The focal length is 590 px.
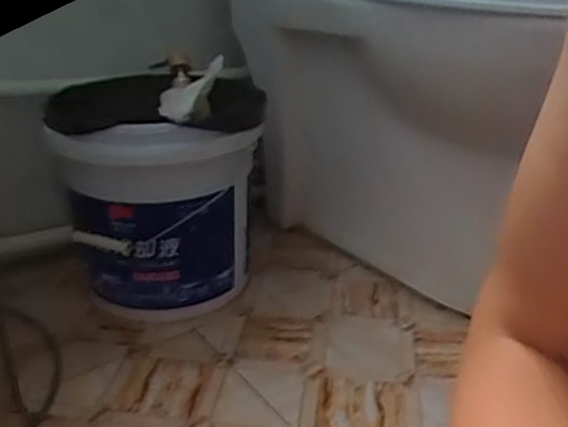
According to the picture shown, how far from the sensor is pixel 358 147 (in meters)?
0.982

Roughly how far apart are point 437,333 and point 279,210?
1.224ft

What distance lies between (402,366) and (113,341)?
0.344m

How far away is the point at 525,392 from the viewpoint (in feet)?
0.854

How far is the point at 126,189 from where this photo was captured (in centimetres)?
65.2

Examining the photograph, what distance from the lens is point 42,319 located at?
739 millimetres

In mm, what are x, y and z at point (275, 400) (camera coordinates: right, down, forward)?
(-9, 198, 627)

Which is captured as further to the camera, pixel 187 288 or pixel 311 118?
pixel 311 118

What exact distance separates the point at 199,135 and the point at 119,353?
0.899 feet

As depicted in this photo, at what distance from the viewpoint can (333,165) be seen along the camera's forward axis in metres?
0.991

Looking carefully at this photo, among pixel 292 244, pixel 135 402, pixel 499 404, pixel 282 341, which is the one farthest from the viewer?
pixel 292 244

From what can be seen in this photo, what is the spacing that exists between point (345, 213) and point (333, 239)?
0.148 ft

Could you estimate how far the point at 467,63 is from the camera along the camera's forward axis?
0.658 metres

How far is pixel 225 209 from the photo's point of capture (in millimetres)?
713

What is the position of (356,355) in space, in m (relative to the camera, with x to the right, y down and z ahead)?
(0.086, 0.168, 0.701)

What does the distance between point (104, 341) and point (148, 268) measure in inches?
4.07

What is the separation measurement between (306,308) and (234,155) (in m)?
0.233

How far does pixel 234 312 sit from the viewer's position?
764 millimetres

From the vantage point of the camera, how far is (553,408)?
24.7cm

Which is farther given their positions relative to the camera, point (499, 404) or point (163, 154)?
point (163, 154)

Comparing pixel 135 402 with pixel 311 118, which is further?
pixel 311 118

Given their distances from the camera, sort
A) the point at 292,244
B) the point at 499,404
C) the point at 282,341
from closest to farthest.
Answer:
the point at 499,404, the point at 282,341, the point at 292,244

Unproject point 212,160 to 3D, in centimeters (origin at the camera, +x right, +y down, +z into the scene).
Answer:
(-7.9, -5.9, 65.6)
